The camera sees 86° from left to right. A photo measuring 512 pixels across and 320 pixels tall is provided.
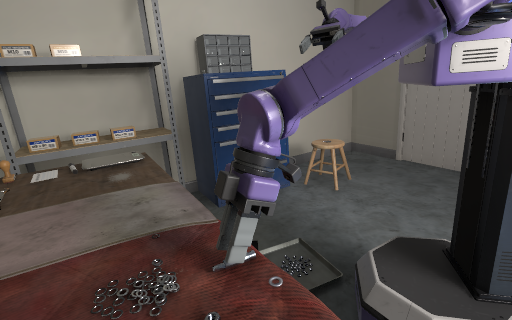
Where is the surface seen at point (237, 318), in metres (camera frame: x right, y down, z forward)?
(-0.022, 0.192, 0.335)

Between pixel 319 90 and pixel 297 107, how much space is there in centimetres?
3.4

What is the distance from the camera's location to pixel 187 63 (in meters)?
2.21

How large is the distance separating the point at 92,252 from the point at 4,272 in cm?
12.9

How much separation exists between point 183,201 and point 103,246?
0.717 feet

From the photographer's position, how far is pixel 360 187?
2.28 meters

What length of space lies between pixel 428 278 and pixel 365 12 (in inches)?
112.32

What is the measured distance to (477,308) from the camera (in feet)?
2.51

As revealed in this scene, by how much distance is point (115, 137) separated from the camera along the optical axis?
1752 millimetres

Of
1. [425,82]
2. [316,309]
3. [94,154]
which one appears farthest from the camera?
[94,154]

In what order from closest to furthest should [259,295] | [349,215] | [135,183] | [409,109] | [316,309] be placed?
1. [316,309]
2. [259,295]
3. [135,183]
4. [349,215]
5. [409,109]

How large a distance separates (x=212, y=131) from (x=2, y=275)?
1.55 m

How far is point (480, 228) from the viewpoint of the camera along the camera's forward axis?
784 mm

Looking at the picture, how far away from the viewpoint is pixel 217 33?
7.511 feet

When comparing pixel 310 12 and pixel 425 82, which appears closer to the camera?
pixel 425 82

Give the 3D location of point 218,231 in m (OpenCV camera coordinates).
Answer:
(-0.073, 0.139, 0.537)

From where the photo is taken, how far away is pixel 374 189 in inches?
87.27

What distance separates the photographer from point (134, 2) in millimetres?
1943

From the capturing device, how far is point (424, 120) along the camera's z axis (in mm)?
2613

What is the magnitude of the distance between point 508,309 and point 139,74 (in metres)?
2.27

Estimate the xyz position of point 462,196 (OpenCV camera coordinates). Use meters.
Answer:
(0.661, 0.117, 0.887)

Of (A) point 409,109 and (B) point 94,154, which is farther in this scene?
(A) point 409,109

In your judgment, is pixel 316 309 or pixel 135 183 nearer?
pixel 316 309
